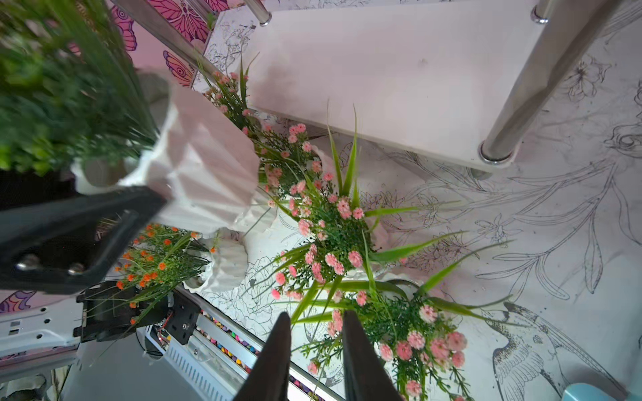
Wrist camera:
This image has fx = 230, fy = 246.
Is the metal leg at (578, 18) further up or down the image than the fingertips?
In the image, the metal leg at (578, 18) appears further up.
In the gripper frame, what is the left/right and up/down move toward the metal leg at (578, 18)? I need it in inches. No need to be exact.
Go 5 in to the right and 4 in up.
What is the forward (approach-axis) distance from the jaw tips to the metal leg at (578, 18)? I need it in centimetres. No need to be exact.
7 cm or so.
